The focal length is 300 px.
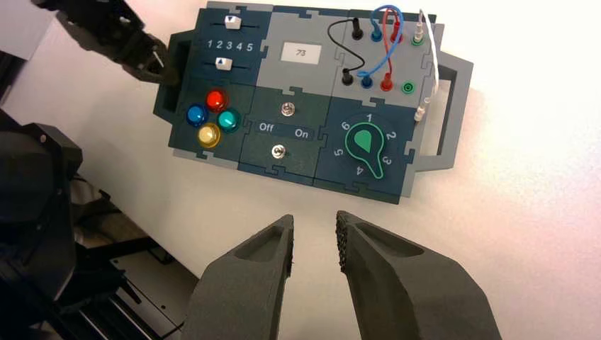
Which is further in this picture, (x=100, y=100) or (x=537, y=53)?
(x=100, y=100)

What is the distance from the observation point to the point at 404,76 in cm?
33.9

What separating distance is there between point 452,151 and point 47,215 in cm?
54.0

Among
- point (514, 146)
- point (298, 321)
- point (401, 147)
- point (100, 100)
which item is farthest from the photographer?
point (100, 100)

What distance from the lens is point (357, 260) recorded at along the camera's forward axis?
0.11 m

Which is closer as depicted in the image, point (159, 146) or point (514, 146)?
point (514, 146)

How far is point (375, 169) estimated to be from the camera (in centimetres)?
32.5

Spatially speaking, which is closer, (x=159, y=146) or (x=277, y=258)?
(x=277, y=258)

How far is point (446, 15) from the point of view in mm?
415

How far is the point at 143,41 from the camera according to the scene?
319mm

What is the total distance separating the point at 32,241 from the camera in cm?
43.2

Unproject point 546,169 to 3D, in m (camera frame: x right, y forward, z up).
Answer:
(0.312, 0.372, 0.003)

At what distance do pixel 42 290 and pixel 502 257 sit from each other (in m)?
0.62

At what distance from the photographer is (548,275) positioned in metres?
0.36

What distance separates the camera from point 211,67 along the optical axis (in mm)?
406

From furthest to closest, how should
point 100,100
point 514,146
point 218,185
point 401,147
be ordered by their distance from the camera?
point 100,100
point 218,185
point 514,146
point 401,147

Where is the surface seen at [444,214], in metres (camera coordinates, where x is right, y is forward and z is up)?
(0.197, 0.398, -0.058)

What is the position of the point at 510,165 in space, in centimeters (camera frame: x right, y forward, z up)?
(27.5, 38.2, 0.8)

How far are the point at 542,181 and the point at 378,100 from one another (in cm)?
23.4

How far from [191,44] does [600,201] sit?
0.55 metres

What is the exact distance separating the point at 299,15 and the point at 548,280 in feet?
1.47

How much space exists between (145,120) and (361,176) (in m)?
0.40

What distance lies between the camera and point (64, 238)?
418 mm
